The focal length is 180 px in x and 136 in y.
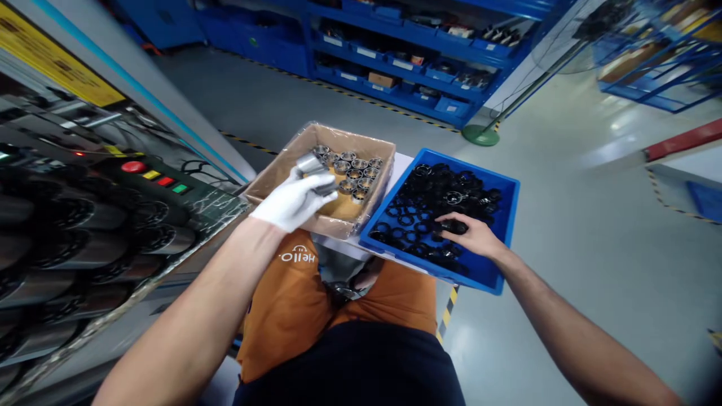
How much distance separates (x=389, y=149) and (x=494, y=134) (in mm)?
2228

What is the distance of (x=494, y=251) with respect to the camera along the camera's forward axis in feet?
1.110

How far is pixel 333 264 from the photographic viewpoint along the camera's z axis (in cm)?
111.4

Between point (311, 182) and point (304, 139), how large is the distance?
1.069ft

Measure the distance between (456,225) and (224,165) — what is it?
23.16 inches

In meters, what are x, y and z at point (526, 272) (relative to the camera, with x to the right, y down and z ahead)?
(0.281, 0.157, 0.305)

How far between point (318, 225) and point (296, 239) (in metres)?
0.110

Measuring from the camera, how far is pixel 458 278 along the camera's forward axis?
0.355m

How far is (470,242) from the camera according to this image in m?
0.356

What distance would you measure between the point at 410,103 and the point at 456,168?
1.898 metres

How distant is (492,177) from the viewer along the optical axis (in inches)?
20.10

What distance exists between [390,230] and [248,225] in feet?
1.231

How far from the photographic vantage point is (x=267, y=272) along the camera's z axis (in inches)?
15.48

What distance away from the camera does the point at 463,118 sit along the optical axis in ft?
6.129

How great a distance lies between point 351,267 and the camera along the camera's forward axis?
3.699 ft

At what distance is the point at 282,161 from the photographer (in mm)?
431

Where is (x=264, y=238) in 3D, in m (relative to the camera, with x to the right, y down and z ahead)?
(-0.132, 0.059, 0.233)

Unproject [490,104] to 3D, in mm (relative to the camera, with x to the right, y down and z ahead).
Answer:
(1317, -1381, 1836)
